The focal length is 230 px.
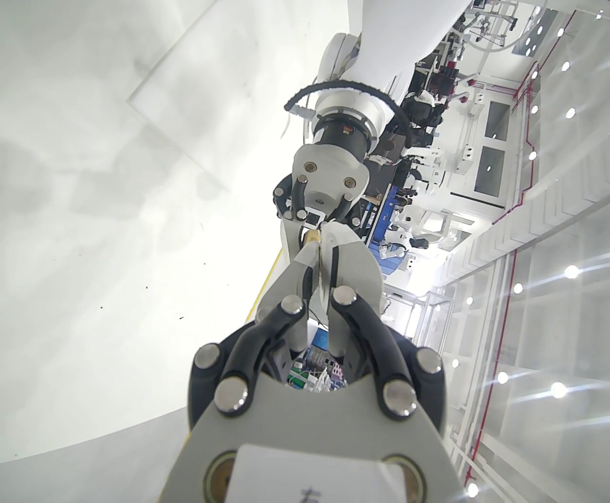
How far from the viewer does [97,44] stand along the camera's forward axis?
0.18 meters

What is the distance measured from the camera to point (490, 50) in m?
4.40

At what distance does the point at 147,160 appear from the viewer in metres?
0.25

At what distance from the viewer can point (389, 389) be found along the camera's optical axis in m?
0.06

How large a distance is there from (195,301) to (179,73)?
0.34 meters

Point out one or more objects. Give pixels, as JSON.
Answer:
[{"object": "key", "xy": [312, 237]}]

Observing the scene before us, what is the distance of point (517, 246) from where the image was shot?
407.9cm

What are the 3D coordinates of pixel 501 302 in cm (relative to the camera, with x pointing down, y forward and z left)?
(110.5, 405.1, -355.2)

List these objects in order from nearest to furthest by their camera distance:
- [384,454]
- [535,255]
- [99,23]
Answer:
[384,454], [99,23], [535,255]

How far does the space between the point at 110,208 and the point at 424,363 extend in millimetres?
310

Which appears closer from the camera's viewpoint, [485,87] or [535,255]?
[535,255]

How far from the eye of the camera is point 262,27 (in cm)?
33.1

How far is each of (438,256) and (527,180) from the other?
2.56m

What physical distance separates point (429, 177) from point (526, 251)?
2176 millimetres

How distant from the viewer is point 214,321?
474mm

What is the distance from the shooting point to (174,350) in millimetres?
388

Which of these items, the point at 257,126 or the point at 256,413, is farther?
the point at 257,126

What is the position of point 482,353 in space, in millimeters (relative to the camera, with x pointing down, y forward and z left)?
(2039, 4027, -3192)
